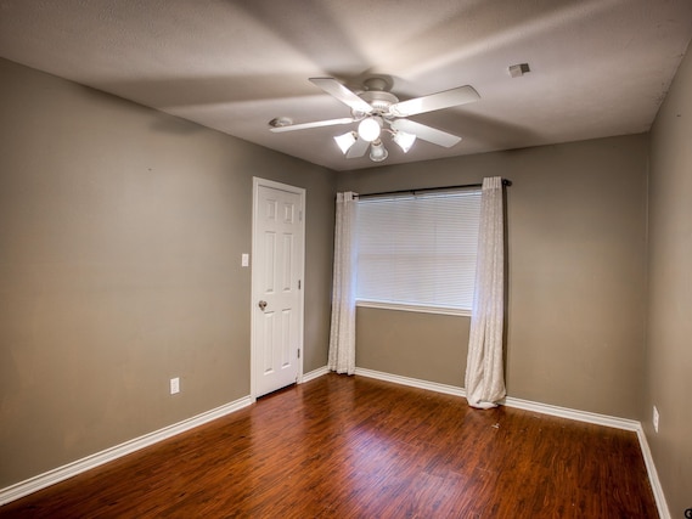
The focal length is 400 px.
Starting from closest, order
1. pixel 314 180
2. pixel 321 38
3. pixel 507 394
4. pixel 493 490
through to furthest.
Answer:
pixel 321 38, pixel 493 490, pixel 507 394, pixel 314 180

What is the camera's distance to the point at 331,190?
15.2 ft

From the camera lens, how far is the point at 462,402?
3.73 meters

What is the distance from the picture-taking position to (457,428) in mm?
3180

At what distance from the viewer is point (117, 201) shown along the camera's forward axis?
265 cm

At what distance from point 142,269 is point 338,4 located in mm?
2124

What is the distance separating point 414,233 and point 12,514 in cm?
361

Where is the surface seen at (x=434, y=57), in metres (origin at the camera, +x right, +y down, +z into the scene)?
(0.45, -1.02, 2.02)

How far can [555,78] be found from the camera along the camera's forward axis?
2214mm

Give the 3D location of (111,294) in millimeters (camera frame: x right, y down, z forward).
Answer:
(-1527, 229, 2624)

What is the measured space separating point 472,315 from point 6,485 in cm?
346

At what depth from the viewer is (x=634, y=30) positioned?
68.9 inches

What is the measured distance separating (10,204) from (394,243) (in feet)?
10.5

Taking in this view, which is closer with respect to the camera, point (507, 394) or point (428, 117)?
point (428, 117)

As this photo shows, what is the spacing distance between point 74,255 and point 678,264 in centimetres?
336

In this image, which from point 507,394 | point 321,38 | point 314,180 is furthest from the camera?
point 314,180

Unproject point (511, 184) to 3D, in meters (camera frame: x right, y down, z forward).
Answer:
(1.52, -0.69, 3.66)

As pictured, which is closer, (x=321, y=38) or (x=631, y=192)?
(x=321, y=38)

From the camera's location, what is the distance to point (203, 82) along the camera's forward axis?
2.38 meters

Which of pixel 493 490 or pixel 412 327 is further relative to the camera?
pixel 412 327

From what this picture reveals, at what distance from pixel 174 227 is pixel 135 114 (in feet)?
2.64

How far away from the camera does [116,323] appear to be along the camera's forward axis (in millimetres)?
2656

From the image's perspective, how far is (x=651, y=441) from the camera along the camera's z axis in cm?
260
